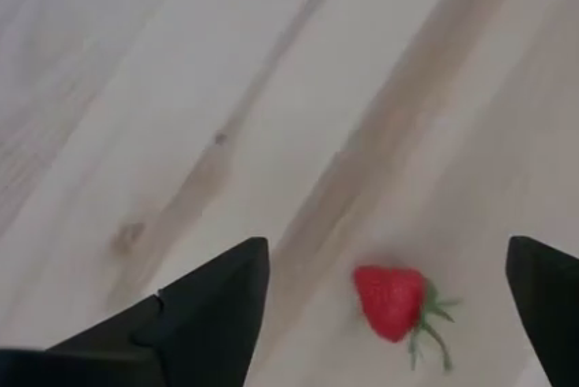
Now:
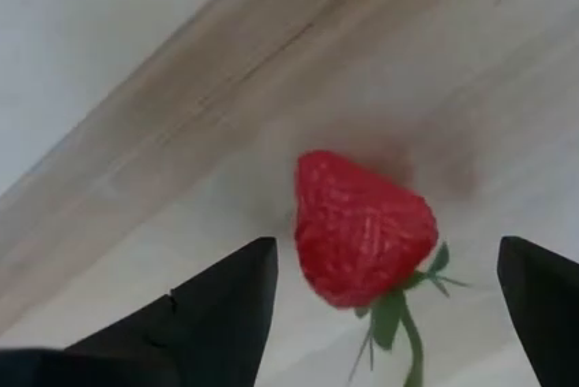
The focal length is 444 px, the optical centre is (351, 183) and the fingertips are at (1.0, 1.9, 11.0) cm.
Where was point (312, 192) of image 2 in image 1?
[363, 286]
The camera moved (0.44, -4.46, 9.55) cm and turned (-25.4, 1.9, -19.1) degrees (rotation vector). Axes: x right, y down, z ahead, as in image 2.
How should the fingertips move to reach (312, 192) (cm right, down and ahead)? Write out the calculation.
Same point in image 1: (363, 286)
Lens distortion: small
Without the rotation = (363, 286) rotated by (25.4, -1.9, 19.1) degrees = (347, 85)
Disparity in y = 85 - 192 = -107 px
Pixels from centre = 85 - 183 = -98 px
Depth = (focal length * move down - pixels from centre * move ahead) / disparity = (444 * (-4.46) - (-98) * 9.55) / (-107) = (-1980.24 - (-935.9)) / (-107) = -1044.34 / (-107) = 9.8 cm
Right of the camera = (x - centre x) * depth / focal length = (312 - 351) * 9.8 / 444 = -0.9 cm
Down from the camera = (y - centre y) * depth / focal length = (192 - 183) * 9.8 / 444 = 0.2 cm
Offset = (right, down, depth) - fingertips = (-0.9, 0.2, 9.8) - (1.0, 1.9, 11.0) = (-1.9, -1.7, -1.2) cm
Is that point where the fingertips would close? no
